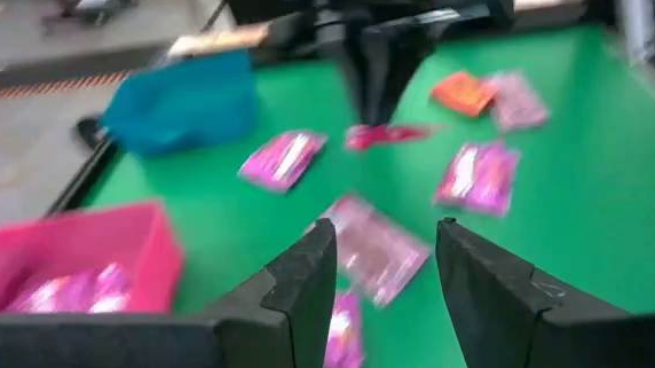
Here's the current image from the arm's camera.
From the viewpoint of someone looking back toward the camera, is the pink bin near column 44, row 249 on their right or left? Right.
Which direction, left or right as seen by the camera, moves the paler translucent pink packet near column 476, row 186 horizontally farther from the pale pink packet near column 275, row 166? Right.
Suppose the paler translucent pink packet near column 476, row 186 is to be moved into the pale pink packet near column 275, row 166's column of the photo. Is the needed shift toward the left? Yes.
